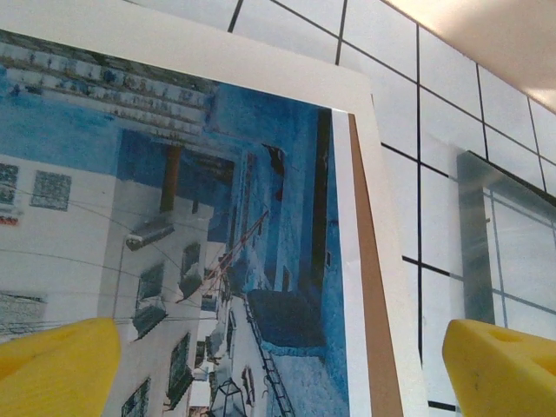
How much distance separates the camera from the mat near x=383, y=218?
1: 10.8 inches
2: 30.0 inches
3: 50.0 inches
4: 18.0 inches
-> 1
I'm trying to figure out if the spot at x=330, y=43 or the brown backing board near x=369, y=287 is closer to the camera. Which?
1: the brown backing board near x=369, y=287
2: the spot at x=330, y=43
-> 1
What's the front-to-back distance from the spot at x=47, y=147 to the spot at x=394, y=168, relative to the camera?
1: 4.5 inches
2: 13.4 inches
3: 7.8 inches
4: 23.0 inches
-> 1
